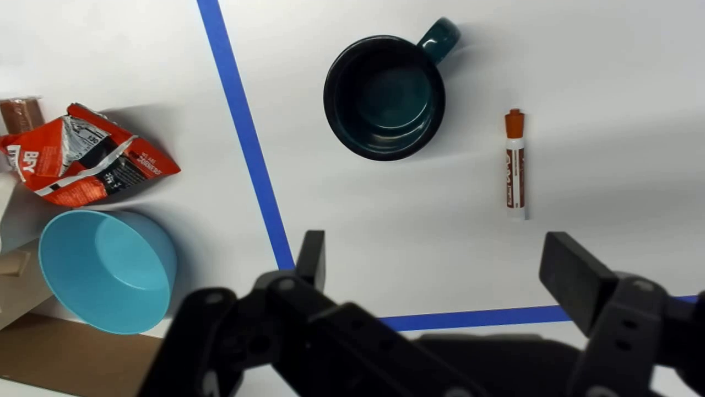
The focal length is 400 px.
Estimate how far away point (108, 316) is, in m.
0.547
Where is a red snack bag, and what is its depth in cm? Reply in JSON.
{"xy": [88, 160], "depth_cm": 44.0}
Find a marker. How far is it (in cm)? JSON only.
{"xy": [515, 171], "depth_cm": 42.3}
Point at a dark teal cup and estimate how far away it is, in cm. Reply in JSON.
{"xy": [384, 99], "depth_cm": 42.2}
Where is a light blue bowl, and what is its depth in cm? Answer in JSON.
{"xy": [110, 270], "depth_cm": 57.7}
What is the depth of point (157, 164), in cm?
48.7
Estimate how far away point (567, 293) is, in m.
0.141
